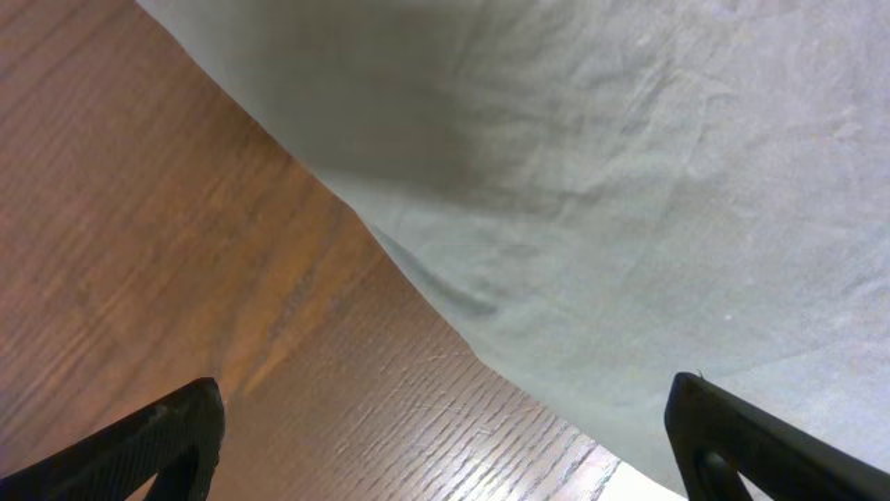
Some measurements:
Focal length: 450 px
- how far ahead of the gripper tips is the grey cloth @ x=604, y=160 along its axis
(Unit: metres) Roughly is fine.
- Approx. 0.11 m
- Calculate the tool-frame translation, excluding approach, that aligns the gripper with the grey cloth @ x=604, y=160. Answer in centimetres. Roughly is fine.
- Right: 7 cm, up: 3 cm
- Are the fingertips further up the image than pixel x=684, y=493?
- Yes
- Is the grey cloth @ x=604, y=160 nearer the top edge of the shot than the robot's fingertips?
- Yes
